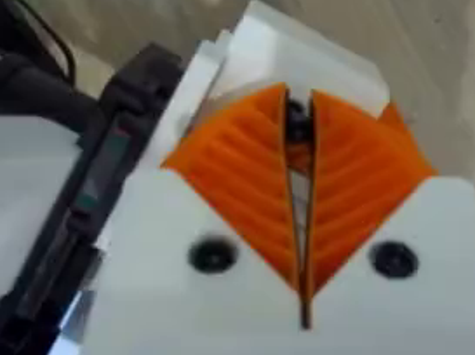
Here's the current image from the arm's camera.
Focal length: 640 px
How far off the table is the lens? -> Approximately 14.2in.
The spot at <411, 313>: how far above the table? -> Approximately 11.2in.
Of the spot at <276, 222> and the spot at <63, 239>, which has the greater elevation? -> The spot at <276, 222>.
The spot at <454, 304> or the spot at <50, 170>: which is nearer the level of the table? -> The spot at <50, 170>.
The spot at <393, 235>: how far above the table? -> Approximately 10.6in.
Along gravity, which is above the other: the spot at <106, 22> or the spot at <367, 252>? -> The spot at <367, 252>.
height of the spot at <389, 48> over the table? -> Approximately 0.0in.
